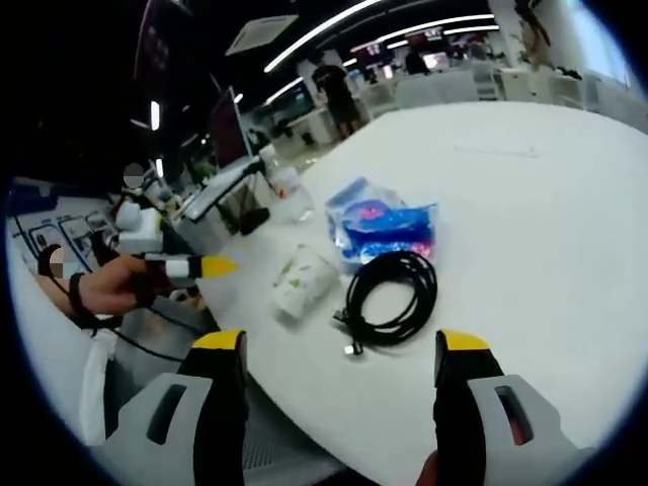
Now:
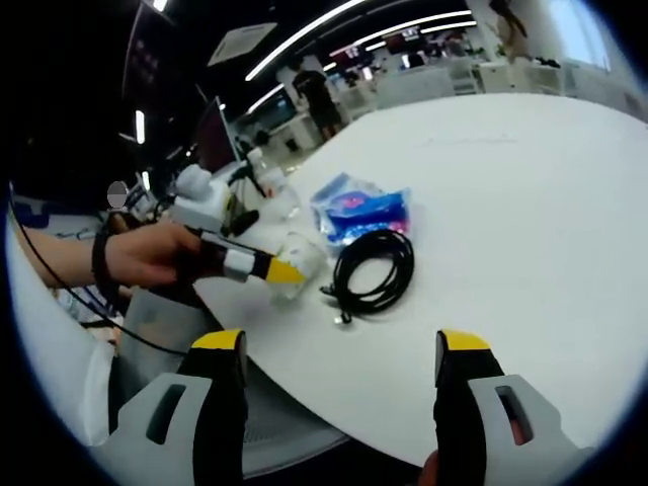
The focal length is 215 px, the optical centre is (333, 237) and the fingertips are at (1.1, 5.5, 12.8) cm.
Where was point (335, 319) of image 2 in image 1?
[345, 348]
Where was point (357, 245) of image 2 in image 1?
[375, 265]
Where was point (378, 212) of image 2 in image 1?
[400, 230]
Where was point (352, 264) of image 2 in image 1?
[368, 287]
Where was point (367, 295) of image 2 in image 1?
[382, 326]
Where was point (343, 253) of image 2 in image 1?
[359, 273]
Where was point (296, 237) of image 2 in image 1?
[306, 251]
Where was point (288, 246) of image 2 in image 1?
[297, 261]
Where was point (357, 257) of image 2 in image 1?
[374, 279]
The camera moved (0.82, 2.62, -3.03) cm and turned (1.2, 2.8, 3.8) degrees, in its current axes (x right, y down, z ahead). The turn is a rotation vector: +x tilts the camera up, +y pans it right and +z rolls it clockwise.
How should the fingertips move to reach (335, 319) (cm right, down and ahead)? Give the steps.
Same point in image 1: (345, 348)
Lens distortion: too large to triangulate
Depth ≈ 22.6 cm
Right of the camera ≈ 0.2 cm
Down from the camera ≈ 9.1 cm
From the fingertips = (right, down, depth) - fingertips = (0.2, 9.1, 22.6) - (1.1, 5.5, 12.8) = (-0.9, 3.6, 9.8) cm
Between the fingers? no
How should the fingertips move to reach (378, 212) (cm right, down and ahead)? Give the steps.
Same point in image 1: (400, 230)
Lens distortion: small
Without the rotation = (400, 230) rotated by (-1.2, -2.8, -3.8) degrees = (388, 231)
Parallax in y = 231 - 212 = 19 px
Pixels from centre = 231 - 237 = -6 px
Depth = (focal length × move down - pixels from centre × move ahead) / parallax = (215 × 2.62 - (-6) × (-3.03)) / 19 = (563.3 - 18.18) / 19 = 545.12 / 19 = 28.7 cm
Right of the camera ≈ 6.0 cm
Down from the camera ≈ -3.5 cm
From the fingertips = (right, down, depth) - fingertips = (6.0, -3.5, 28.7) - (1.1, 5.5, 12.8) = (4.9, -9.0, 15.9) cm
Between the fingers? no
